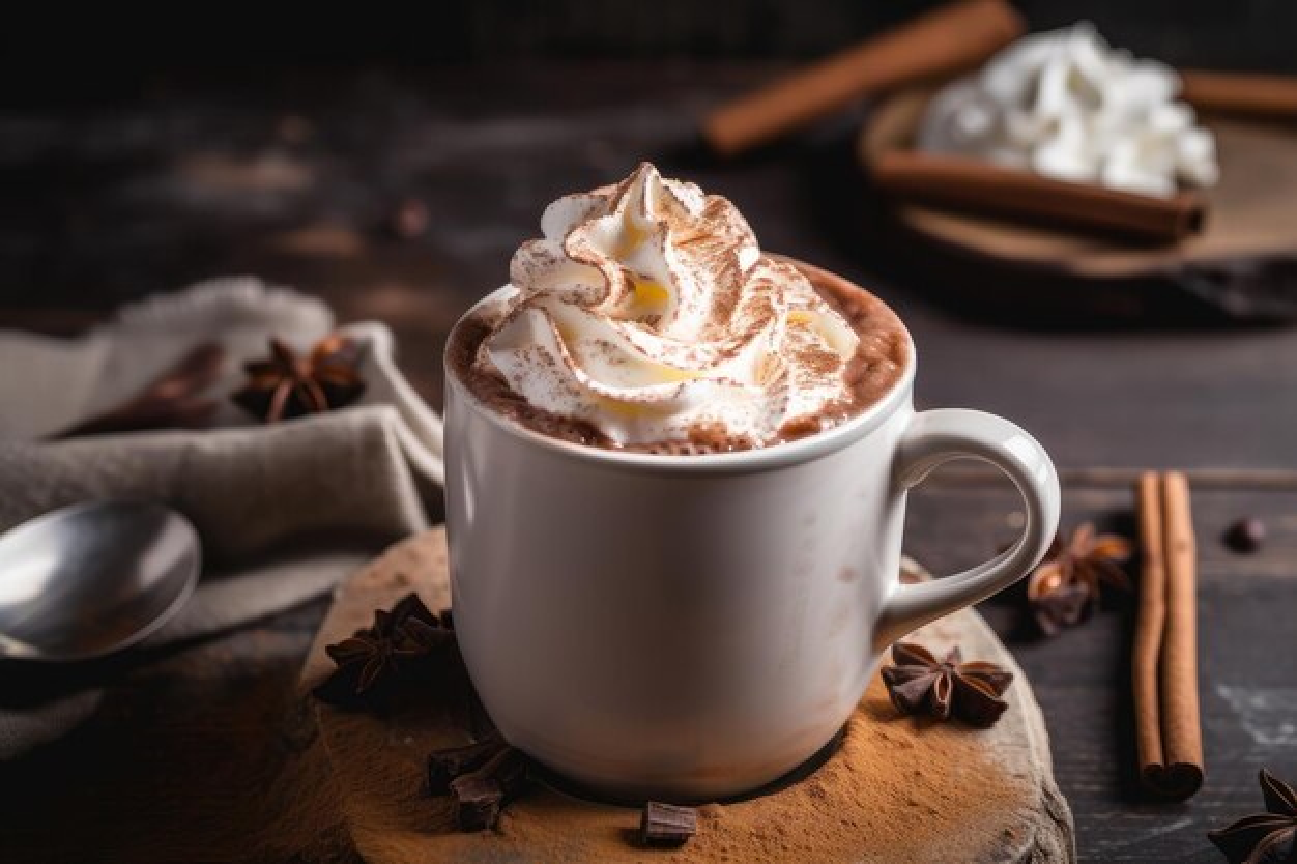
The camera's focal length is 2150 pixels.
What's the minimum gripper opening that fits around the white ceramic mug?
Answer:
Best guess: 0.113 m.
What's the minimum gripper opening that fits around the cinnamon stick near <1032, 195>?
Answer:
Best guess: 0.015 m.
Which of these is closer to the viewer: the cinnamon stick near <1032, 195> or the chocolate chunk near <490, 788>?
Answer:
Should be the chocolate chunk.
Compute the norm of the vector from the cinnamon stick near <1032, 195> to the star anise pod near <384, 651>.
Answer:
roughly 0.326 m
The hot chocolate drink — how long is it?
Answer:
About 0.085 m, I think.
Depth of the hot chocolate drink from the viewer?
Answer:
Maybe 0.408 m.
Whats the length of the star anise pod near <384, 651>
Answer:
Maybe 0.029 m.
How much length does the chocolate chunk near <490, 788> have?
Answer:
That's around 0.018 m.
